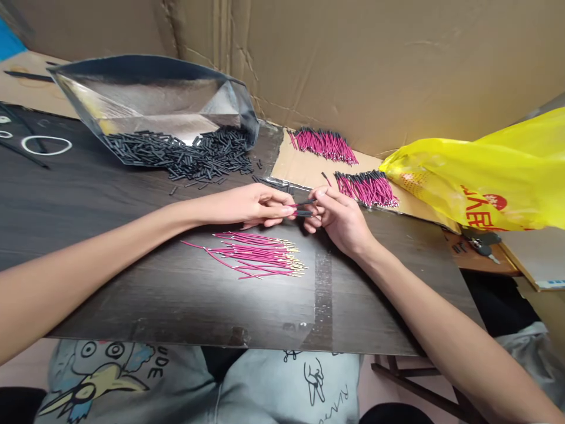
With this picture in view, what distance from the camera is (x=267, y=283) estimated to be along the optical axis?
0.23 meters

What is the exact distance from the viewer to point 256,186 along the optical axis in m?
0.23

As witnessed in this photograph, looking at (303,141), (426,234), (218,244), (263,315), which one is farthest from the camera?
(303,141)

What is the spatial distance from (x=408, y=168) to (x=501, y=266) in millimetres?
339

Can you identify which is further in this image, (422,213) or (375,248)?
(422,213)

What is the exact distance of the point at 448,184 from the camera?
0.34m

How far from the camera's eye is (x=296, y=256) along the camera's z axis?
0.26m

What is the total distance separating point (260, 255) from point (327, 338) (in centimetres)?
14.3

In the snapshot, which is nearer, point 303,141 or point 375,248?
point 375,248

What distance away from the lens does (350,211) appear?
221 millimetres

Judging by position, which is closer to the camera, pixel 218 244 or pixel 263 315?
pixel 263 315

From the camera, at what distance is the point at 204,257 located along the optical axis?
0.23 m

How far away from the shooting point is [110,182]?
0.26 meters

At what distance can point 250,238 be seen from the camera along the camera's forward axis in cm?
25.7

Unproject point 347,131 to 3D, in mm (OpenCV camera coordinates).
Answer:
(150, -247, 419)

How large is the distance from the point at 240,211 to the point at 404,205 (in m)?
0.34

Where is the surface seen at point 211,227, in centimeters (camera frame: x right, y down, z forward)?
(-9.4, 2.8, 25.3)

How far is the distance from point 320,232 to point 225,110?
1.031 ft

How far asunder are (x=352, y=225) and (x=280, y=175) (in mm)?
186

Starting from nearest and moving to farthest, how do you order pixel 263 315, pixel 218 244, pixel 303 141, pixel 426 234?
pixel 263 315 → pixel 218 244 → pixel 426 234 → pixel 303 141

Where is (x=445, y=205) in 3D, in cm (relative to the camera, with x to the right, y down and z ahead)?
(32.4, -1.7, 35.3)

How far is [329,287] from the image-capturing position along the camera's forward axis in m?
0.24

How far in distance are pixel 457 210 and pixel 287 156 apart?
0.36 m
